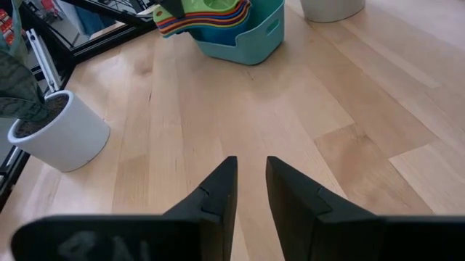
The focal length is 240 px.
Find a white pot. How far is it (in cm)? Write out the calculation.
Pixel: (62, 134)
Edge pixels: (38, 157), (86, 105)
Span in pixels = √((86 − 38)² + (157 − 105)²) = 71 px
Actual span ≈ 8.9 cm
Distance = focal length × actual span ÷ span in pixels = 240 × 8.9 ÷ 71 = 30.1 cm
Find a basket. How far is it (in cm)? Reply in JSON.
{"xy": [251, 36], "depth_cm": 31.8}
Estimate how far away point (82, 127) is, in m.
0.318
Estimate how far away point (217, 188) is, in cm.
7.4
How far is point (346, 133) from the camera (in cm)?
23.2
